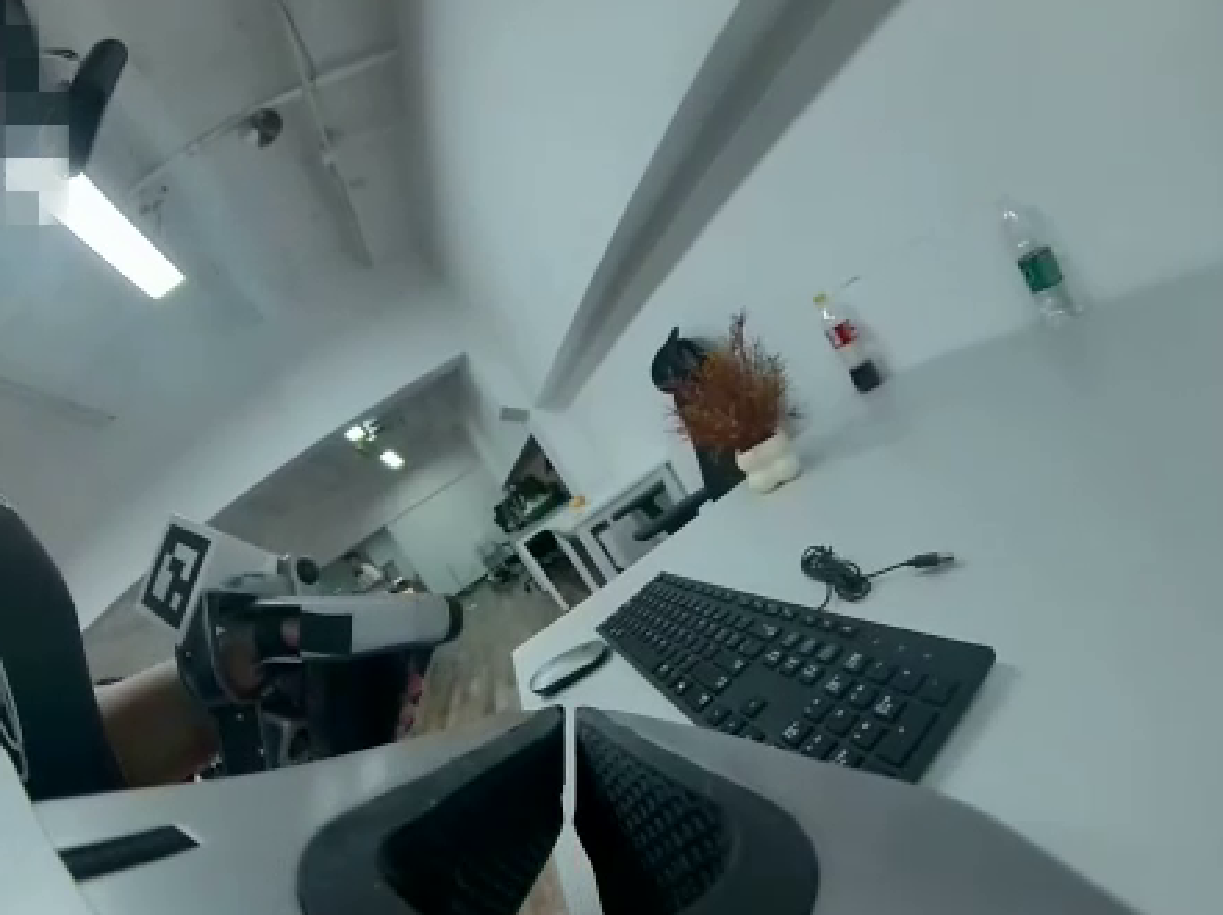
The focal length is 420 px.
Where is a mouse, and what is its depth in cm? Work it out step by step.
Pixel: (569, 666)
Opposite edges: (529, 691), (605, 644)
Size in the image = sqrt((605 - 529)**2 + (691 - 644)**2) = 89 px
True size ~ 11.4 cm
Depth = focal length * true size / size in the image = 420 * 11.4 / 89 = 53.8 cm
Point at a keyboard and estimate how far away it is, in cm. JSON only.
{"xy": [797, 666], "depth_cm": 25.3}
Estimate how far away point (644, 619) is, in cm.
48.7
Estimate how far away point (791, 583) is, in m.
0.382
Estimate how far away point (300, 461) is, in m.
2.805
